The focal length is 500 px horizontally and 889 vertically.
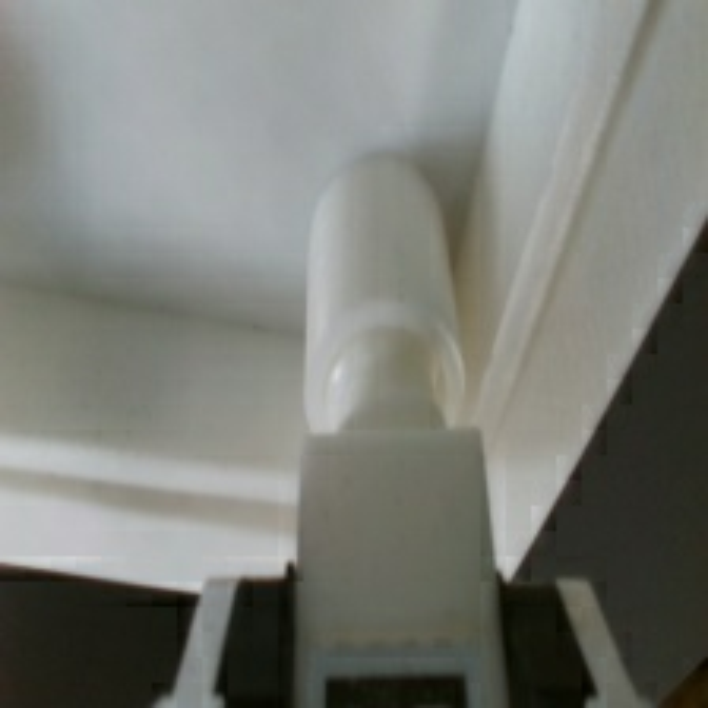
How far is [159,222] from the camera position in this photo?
109mm

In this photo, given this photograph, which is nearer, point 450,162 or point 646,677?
point 450,162

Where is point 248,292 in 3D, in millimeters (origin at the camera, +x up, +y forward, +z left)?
(7, 117, 26)

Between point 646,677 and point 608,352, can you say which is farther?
point 646,677

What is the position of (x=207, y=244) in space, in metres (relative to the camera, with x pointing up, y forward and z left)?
(0.013, 0.111, 0.034)

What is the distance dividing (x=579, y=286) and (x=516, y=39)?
2.8cm

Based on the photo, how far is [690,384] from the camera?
0.150 meters

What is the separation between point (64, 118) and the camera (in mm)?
99

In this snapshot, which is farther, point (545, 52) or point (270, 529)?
point (270, 529)

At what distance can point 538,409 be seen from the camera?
0.341 feet

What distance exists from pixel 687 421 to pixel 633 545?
4.1 centimetres

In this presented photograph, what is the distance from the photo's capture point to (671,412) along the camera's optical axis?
15.6 cm

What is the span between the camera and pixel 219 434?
0.364 ft

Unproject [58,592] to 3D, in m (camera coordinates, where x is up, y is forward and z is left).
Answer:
(-0.051, 0.185, 0.111)

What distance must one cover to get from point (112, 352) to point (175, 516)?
0.086 feet

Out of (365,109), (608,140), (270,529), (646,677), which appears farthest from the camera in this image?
(646,677)

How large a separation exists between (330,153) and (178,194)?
0.108ft

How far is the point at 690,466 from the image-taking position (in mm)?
168

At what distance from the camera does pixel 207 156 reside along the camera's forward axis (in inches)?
4.05

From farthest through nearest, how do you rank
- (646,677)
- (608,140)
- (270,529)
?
(646,677), (270,529), (608,140)

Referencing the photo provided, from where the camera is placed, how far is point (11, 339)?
0.108m

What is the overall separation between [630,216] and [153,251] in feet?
0.314

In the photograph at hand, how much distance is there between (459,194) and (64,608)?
0.173m
